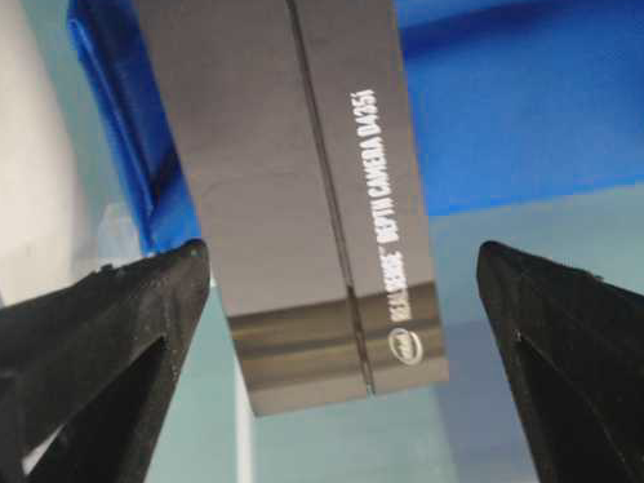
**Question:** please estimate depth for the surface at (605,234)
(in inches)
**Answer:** I'd say 12.8 in.

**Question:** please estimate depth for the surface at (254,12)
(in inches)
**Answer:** I'd say 6.6 in.

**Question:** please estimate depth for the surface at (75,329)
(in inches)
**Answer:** I'd say 4.4 in.

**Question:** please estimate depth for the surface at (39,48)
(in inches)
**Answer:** I'd say 8.1 in.

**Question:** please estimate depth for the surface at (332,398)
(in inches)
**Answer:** I'd say 8.5 in.

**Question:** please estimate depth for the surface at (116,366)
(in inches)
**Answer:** I'd say 4.8 in.

